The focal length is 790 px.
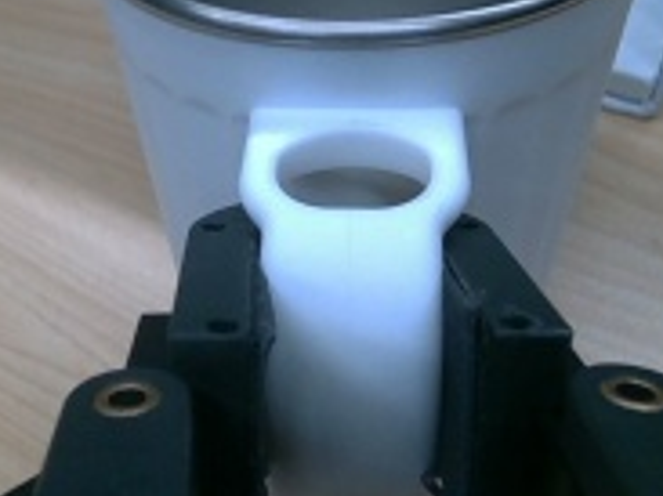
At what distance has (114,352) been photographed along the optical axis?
19.4 cm

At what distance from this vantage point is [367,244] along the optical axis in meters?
0.083

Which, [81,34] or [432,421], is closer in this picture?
[432,421]

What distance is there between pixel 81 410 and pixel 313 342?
0.082 feet

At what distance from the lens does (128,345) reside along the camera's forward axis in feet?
0.641

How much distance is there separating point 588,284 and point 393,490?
13.6cm

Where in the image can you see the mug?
(371, 9)

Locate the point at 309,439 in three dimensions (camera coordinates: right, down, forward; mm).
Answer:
(-3, 20, 84)

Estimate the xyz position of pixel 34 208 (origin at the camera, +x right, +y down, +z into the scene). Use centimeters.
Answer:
(-8.5, -1.1, 21.7)

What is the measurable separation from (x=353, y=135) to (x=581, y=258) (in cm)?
13.3

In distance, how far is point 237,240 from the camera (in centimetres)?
8.7

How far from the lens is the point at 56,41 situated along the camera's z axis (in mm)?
254

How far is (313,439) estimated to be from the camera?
0.084 meters

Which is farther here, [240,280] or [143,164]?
[143,164]

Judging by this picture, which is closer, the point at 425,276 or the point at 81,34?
the point at 425,276

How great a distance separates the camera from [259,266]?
8.4 centimetres

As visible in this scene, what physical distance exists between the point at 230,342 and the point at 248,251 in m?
0.016

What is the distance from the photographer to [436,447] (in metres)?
0.086
